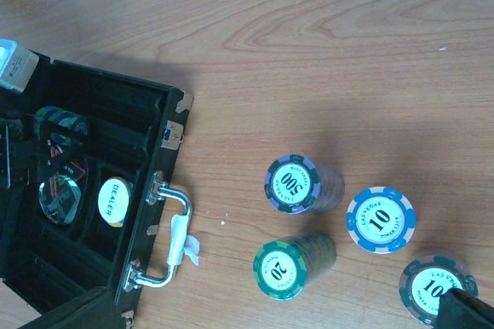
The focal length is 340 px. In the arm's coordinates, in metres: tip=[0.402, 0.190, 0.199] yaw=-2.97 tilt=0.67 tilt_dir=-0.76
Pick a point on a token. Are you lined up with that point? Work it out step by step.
Token: pixel (381, 215)
Spot straight below the gripper: (362, 256)
Gap right in the image ≈ 0.012 m
Gap up in the image ≈ 0.025 m
Image right, in the arm's axes = (cos(yaw), sin(yaw)) = (cos(-2.97), sin(-2.97)) = (-0.985, -0.171)
Image up, in the arm's axes = (-sin(yaw), cos(yaw)) = (0.171, -0.985)
Move = gap right × image right + gap up × image up = 0.012 × (-0.985, -0.171) + 0.025 × (0.171, -0.985) = (-0.008, -0.027) m
Goal = tip + move = (0.402, 0.190) + (-0.008, -0.027) = (0.394, 0.163) m
Length of the move = √((-0.008)² + (-0.027)²) = 0.028 m
Lined up (within 0.02 m)? 0.028 ≥ 0.02, so no
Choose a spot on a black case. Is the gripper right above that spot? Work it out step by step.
Black case: pixel (52, 263)
Spot straight below the gripper: (362, 256)
Gap right in the image ≈ -0.381 m
Gap up in the image ≈ -0.038 m
Image right, in the arm's axes = (cos(yaw), sin(yaw)) = (cos(-2.97), sin(-2.97)) = (-0.985, -0.171)
Image up, in the arm's axes = (-sin(yaw), cos(yaw)) = (0.171, -0.985)
Move = gap right × image right + gap up × image up = -0.381 × (-0.985, -0.171) + (-0.038) × (0.171, -0.985) = (0.369, 0.103) m
Goal = tip + move = (0.402, 0.190) + (0.369, 0.103) = (0.771, 0.293) m
Length of the move = √(0.369² + 0.103²) = 0.383 m
Lined up (within 0.02 m)? 0.383 ≥ 0.02, so no
